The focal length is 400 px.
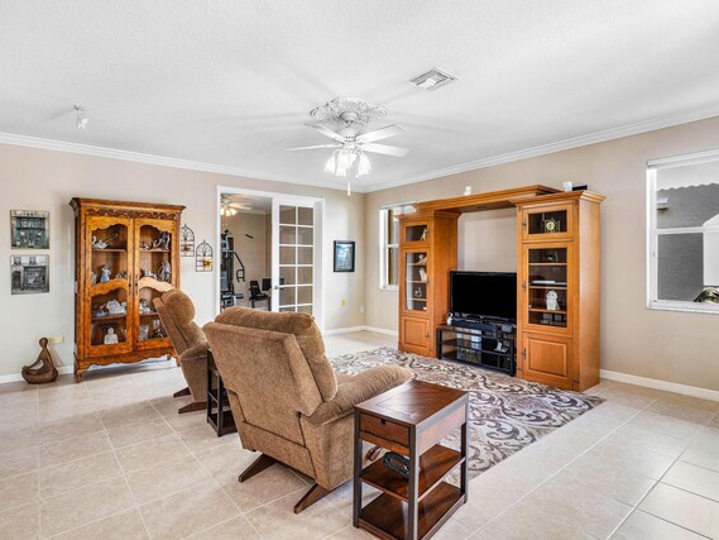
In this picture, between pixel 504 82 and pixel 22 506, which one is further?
pixel 504 82

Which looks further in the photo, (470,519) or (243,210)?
(243,210)

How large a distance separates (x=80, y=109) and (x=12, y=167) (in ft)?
5.07

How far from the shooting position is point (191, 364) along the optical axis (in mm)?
3333

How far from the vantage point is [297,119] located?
384 centimetres

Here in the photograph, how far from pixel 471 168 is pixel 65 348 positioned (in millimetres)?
5714

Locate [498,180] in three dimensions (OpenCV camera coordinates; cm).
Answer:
(186, -121, 544)

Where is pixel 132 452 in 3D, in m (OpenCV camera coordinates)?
(-1.59, 1.27, 2.73)

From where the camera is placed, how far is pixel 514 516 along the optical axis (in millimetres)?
2100

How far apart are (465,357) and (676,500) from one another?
3127mm

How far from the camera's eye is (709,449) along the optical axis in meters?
2.87

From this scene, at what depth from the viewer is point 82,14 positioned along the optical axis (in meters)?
2.18

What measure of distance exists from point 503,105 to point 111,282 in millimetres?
4512

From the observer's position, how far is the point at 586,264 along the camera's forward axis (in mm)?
4232

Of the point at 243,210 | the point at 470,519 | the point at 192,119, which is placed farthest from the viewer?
the point at 243,210

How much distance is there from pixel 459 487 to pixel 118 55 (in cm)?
346

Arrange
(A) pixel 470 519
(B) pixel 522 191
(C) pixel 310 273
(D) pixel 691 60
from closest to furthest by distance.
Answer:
(A) pixel 470 519, (D) pixel 691 60, (B) pixel 522 191, (C) pixel 310 273

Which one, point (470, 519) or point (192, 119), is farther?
point (192, 119)

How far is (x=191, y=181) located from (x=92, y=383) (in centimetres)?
282

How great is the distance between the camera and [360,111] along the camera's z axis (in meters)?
3.54

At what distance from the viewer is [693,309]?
3949 millimetres

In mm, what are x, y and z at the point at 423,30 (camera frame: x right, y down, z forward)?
(386, -1444, 2426)

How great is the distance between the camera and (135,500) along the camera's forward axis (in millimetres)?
2177
